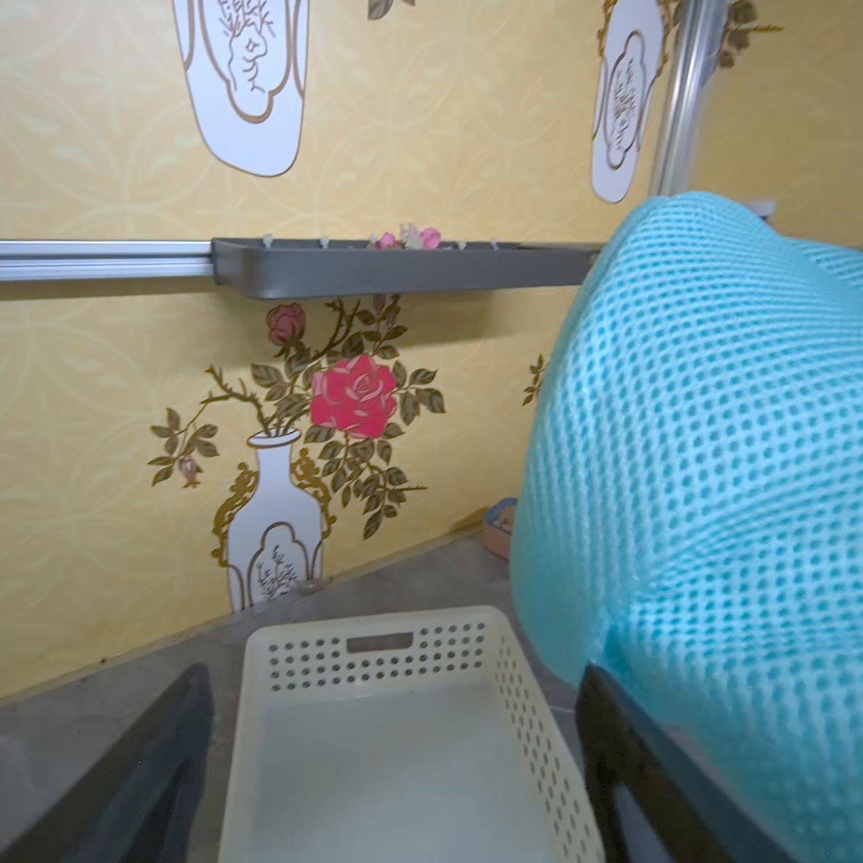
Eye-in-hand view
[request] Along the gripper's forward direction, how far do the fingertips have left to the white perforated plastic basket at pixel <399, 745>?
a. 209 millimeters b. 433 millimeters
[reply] a
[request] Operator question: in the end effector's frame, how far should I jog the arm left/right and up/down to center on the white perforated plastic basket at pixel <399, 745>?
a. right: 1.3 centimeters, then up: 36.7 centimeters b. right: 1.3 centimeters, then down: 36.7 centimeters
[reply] b
